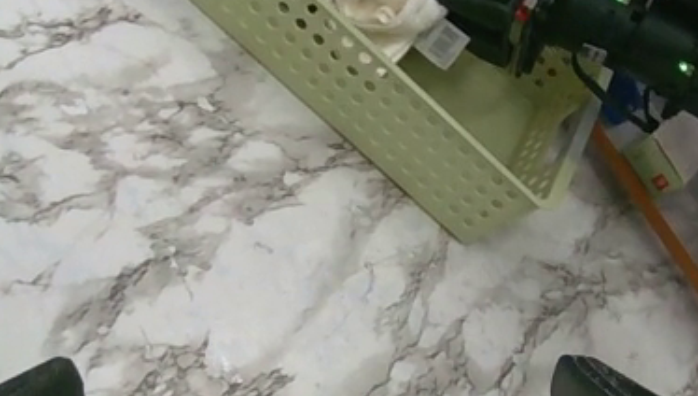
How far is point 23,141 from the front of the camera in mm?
453

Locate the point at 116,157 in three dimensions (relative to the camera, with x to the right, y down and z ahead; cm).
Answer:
(-13.6, -2.3, 48.0)

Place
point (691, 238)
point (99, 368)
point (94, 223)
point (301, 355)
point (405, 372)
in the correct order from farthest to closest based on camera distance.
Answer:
point (691, 238), point (405, 372), point (301, 355), point (94, 223), point (99, 368)

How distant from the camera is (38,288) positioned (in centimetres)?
41.7

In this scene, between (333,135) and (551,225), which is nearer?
(333,135)

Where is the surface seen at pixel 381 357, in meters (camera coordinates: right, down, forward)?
(0.021, 0.104, 0.517)

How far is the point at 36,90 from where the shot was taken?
1.549ft

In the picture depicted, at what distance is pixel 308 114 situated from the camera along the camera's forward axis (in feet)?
1.902

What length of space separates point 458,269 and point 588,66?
20.5 centimetres

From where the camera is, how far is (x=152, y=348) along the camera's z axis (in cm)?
43.6

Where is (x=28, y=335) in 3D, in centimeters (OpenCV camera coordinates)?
(-16.1, 6.9, 40.4)

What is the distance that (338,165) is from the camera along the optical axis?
1.886 ft

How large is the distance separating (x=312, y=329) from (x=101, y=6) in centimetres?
24.4

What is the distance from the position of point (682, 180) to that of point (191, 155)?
1.489 ft

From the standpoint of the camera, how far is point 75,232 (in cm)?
44.4

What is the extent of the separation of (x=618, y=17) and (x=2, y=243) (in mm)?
396

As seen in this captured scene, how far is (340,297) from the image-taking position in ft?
1.709

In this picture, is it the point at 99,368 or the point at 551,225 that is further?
the point at 551,225

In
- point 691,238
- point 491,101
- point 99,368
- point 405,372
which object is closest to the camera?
point 99,368

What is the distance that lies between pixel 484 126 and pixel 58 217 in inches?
14.44

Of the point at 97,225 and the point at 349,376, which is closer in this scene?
the point at 97,225

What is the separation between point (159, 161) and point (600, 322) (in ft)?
1.240

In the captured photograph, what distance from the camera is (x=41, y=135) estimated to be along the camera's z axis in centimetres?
46.0
